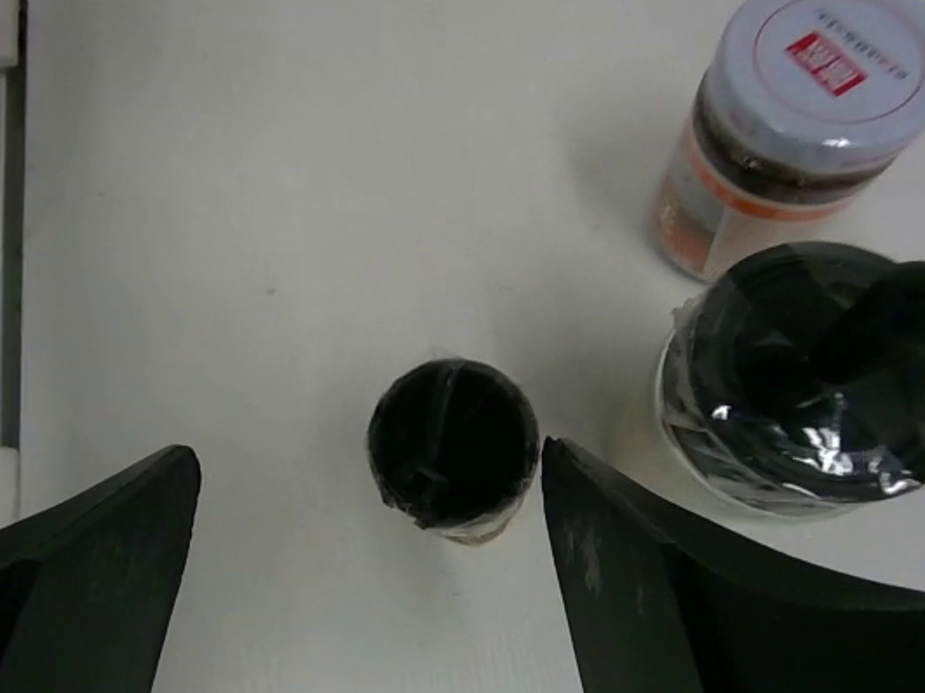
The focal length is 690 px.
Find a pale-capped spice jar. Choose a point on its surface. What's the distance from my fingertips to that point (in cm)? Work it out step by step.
Where the fingertips would meet: at (369, 458), depth ≈ 14.9 cm
Pale-capped spice jar: at (826, 77), depth ≈ 18.6 cm
Forward = object depth − fingertip depth = 18.6 − 14.9 = 3.7 cm
Right of the fingertips ≈ 12.3 cm
Down from the fingertips ≈ -9.9 cm
Distance = √(forward² + right² + down²) = √(3.7² + 12.3² + (-9.9)²) = 16.2 cm
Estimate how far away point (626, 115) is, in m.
0.30
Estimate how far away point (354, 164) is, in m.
0.31
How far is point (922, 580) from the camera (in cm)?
22.7
